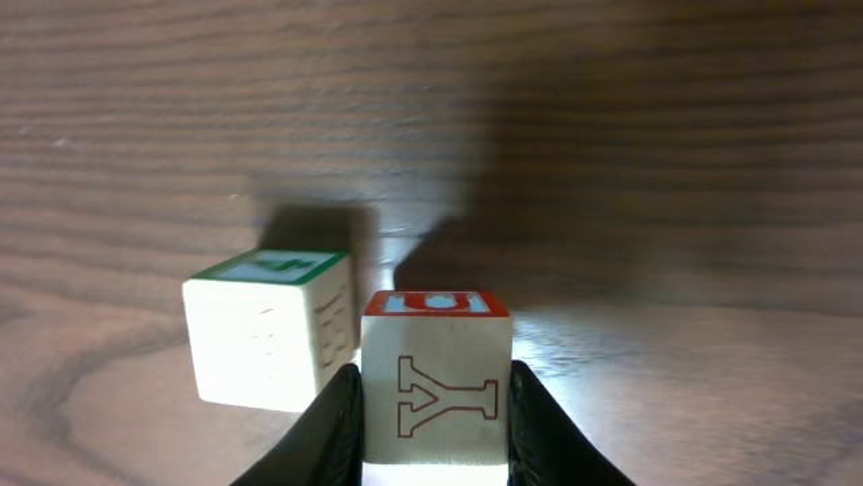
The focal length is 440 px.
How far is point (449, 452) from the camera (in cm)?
8.5
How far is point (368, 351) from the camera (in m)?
0.09
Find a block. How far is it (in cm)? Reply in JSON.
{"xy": [436, 332], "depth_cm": 8.6}
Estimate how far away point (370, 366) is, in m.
0.09
